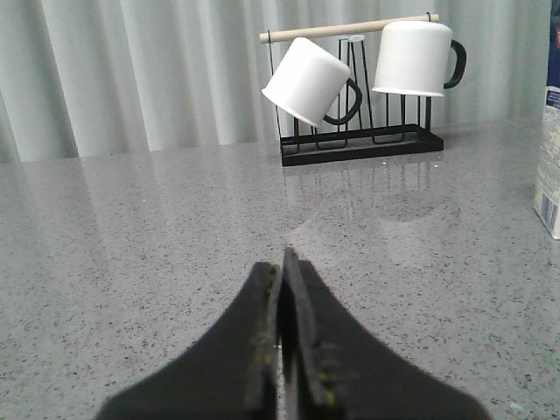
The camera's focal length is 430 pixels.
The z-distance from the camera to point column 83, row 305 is 31.6 centimetres.
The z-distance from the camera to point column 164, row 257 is 37.8 centimetres.
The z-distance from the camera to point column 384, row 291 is 29.4 centimetres.
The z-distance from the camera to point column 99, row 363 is 25.5 centimetres.
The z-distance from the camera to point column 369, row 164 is 57.5 centimetres.
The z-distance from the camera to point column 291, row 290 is 10.0 centimetres.
